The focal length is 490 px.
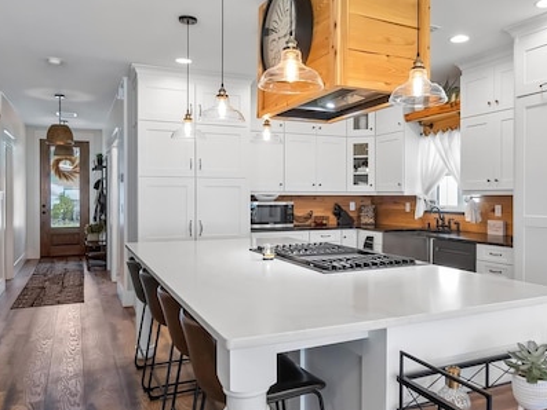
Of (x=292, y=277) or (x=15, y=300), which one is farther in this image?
(x=15, y=300)

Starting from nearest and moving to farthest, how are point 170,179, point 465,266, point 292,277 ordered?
1. point 292,277
2. point 465,266
3. point 170,179

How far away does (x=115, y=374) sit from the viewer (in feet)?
11.3

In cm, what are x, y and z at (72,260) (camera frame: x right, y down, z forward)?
(-368, 104, 941)

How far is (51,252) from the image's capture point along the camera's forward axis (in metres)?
9.90

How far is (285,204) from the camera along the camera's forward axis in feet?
18.9

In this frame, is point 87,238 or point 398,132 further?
point 87,238

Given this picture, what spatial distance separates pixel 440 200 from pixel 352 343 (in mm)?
4144

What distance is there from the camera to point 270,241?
379cm

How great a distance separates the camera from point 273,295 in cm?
172

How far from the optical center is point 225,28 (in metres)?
3.72

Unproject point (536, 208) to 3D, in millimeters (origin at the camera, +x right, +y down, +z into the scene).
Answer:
(1876, 24, 3307)

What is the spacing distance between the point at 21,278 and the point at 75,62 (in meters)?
4.07

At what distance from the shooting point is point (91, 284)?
22.9 feet

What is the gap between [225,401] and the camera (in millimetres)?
1532

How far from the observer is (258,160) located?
5.61 m

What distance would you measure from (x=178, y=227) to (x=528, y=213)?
317 cm

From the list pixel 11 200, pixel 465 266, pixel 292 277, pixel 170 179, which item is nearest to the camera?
pixel 292 277

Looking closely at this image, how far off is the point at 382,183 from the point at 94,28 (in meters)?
3.40

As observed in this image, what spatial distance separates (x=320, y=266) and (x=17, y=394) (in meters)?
2.18

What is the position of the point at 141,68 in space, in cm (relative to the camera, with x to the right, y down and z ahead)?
(-124, -130, 480)

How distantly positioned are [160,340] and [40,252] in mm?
6687

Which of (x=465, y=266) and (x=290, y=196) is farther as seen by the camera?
(x=290, y=196)
